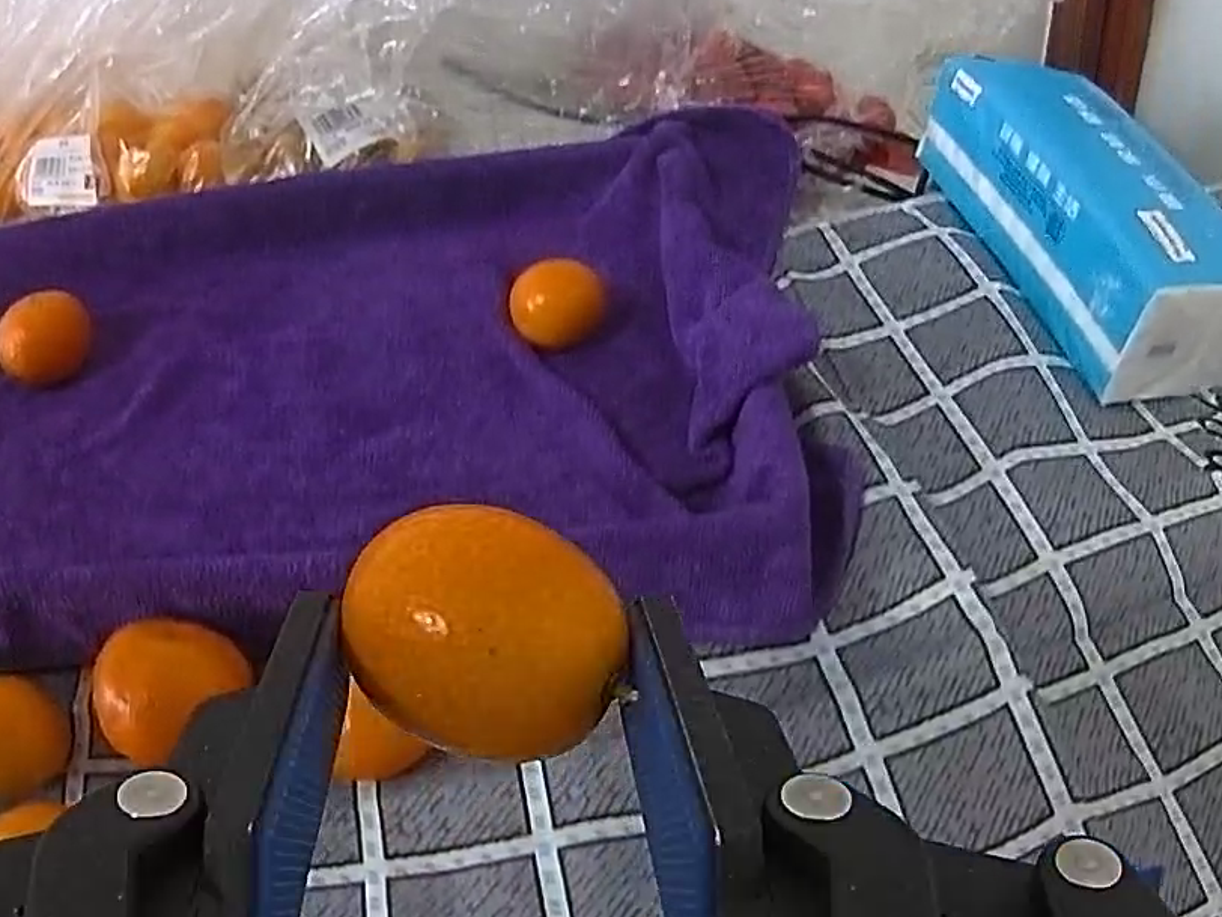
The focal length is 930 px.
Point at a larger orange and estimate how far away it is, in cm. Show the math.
Location: (479, 627)
Edges: (352, 569), (610, 692)
Size in the image = √((610 - 352)² + (692 - 569)²) = 286 px
Physical size ≈ 3.4 cm
Depth = focal length × physical size / size in the image = 930 × 3.4 / 286 = 11.1 cm
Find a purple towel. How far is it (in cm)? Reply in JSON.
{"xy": [303, 369], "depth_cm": 33.8}
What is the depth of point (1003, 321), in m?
0.301
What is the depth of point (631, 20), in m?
0.379
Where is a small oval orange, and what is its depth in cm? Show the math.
Location: (554, 301)
Edges: (509, 304), (607, 304)
Size in the image = 607 - 509 = 98 px
Physical size ≈ 3.4 cm
Depth = focal length × physical size / size in the image = 930 × 3.4 / 98 = 32.3 cm
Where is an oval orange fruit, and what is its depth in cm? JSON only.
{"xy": [161, 667], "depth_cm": 21.4}
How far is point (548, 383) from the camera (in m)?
0.309
